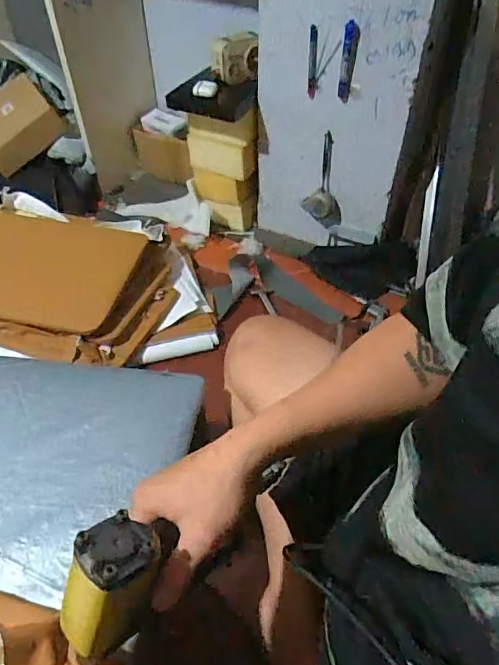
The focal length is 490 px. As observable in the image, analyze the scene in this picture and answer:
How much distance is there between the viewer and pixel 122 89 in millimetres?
1567

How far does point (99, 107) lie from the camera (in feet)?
5.261

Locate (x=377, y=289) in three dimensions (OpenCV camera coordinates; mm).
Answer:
(325, -110, 1224)

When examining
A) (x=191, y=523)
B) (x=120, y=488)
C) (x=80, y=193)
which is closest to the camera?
(x=191, y=523)

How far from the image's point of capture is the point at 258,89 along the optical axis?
3.327ft

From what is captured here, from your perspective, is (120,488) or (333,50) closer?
(120,488)

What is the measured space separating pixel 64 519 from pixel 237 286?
0.688 metres

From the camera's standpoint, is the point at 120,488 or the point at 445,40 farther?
the point at 445,40

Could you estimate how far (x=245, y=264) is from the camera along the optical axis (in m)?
1.147

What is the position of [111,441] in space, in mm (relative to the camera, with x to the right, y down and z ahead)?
(-154, 121, 564)

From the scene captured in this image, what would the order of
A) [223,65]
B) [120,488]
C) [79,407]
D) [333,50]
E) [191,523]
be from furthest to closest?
[223,65], [333,50], [79,407], [120,488], [191,523]

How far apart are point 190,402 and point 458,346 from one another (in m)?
0.330

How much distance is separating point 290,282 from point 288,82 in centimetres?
43.2

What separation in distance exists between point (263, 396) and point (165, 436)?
14.0 centimetres

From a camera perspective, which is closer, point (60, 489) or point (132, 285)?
point (60, 489)

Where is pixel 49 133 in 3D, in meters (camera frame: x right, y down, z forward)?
(-0.537, -0.536, 1.325)

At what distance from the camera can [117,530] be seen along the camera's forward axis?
349 millimetres

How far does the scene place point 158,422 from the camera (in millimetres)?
582

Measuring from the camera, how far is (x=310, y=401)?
41.7cm

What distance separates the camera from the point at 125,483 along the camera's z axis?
532 millimetres

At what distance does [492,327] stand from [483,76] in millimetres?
1110

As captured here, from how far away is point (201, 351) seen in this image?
993mm

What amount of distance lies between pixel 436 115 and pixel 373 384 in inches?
35.06
